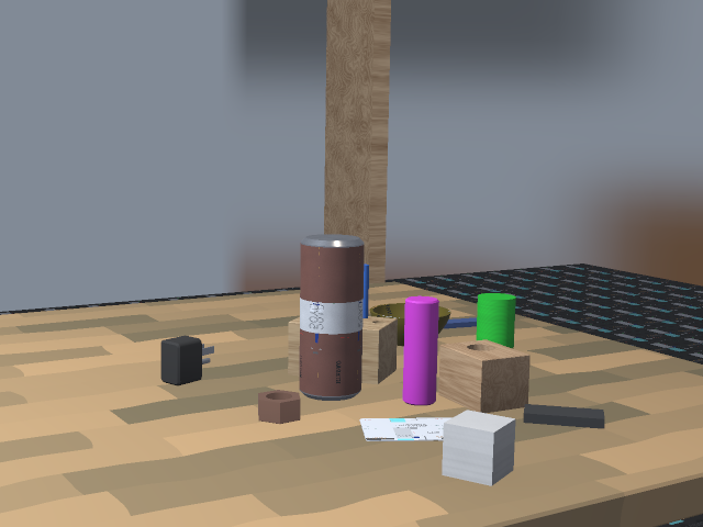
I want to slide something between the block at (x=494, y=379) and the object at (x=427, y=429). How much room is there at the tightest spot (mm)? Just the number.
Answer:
18
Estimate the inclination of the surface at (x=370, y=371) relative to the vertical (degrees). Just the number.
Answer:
0
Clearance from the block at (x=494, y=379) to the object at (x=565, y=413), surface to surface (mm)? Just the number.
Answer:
13
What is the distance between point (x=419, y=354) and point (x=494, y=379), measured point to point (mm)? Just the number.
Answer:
64
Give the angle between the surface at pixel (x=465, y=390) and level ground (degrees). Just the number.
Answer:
90
